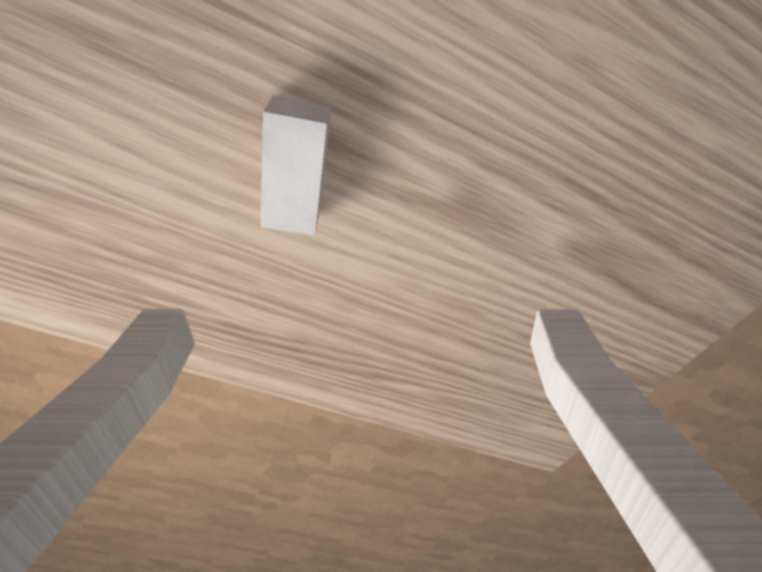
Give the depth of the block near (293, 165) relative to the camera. Approximately 307 millimeters.
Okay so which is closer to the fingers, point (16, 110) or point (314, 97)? Closer one's point (314, 97).
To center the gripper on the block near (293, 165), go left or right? Easy: left.
